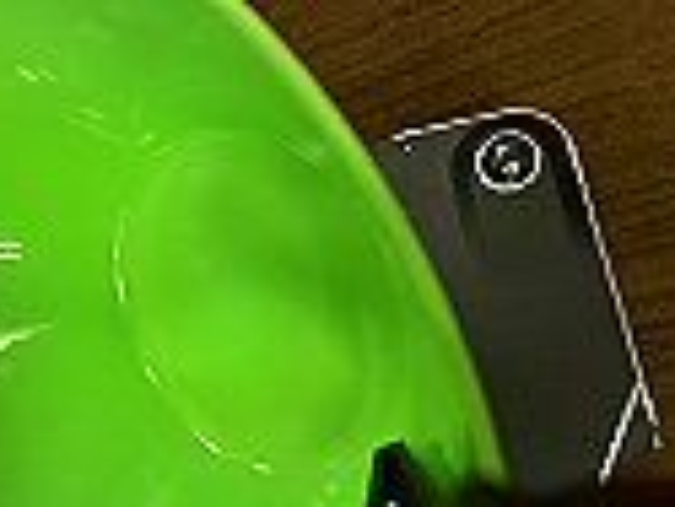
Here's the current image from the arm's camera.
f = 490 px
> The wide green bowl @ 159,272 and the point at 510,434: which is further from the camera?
point at 510,434
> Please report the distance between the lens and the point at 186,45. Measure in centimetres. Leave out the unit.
12.5
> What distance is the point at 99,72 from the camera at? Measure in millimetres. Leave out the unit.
144
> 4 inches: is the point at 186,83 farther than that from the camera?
yes
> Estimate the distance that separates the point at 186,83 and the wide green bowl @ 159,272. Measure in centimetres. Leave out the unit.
6.9
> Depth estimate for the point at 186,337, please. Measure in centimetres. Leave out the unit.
17.6
